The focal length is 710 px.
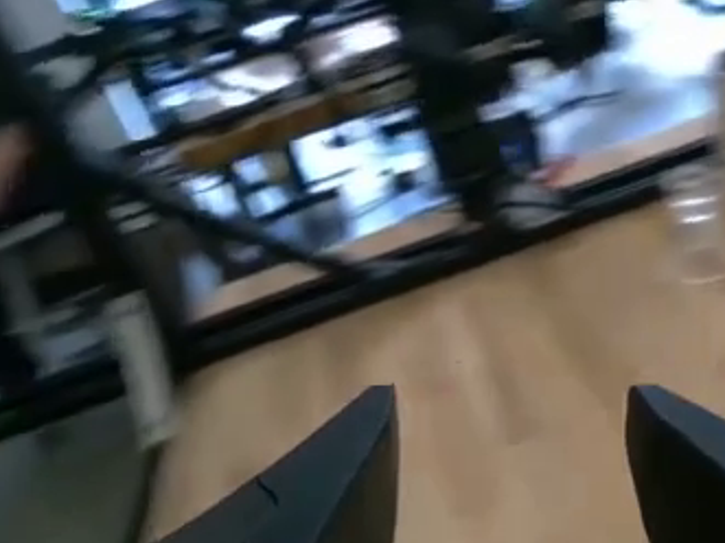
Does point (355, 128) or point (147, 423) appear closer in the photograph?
point (147, 423)

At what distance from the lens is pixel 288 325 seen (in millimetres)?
784

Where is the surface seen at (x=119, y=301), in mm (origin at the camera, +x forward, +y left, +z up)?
(745, 237, -30)

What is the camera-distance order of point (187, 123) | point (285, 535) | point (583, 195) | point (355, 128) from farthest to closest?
point (187, 123), point (355, 128), point (583, 195), point (285, 535)

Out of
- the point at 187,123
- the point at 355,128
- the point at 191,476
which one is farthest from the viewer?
the point at 187,123

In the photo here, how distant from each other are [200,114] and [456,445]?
1.572m

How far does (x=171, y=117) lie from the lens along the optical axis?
195.4cm

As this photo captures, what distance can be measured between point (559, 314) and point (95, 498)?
449 mm

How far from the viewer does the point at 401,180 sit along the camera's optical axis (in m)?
2.997

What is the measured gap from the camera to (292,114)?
1.715 meters

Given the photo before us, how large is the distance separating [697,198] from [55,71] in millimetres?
570

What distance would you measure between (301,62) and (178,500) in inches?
57.90

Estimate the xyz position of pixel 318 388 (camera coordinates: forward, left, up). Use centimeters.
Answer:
(67.2, 3.9, -10.9)

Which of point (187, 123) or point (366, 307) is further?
point (187, 123)

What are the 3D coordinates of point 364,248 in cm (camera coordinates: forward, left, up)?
(87.6, -0.6, 2.7)

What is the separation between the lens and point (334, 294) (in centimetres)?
78.8

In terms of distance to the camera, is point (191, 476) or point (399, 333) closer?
point (191, 476)

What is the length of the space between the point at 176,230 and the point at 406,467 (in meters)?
0.423

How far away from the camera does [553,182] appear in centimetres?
81.6

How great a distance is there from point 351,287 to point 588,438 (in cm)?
35.2

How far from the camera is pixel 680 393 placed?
1.627ft

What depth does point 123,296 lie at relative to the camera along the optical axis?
0.745 m

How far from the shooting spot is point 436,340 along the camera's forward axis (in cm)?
67.0
